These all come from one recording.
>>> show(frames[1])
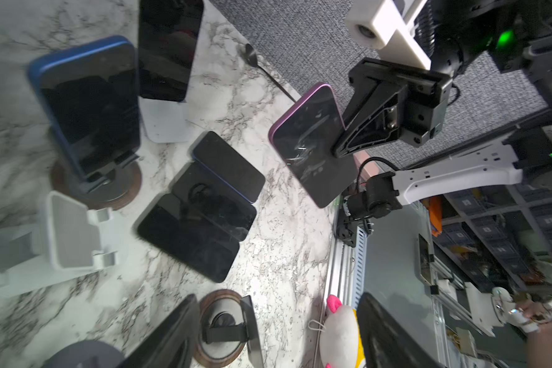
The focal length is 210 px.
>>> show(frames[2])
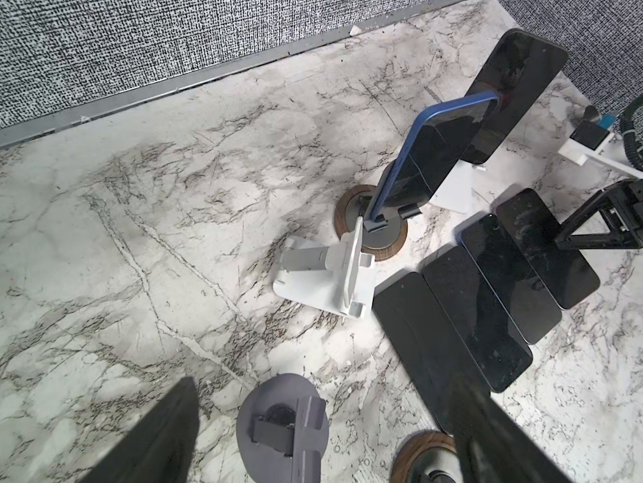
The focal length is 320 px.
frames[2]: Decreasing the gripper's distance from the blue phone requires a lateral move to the right.
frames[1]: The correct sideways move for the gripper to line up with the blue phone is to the left.
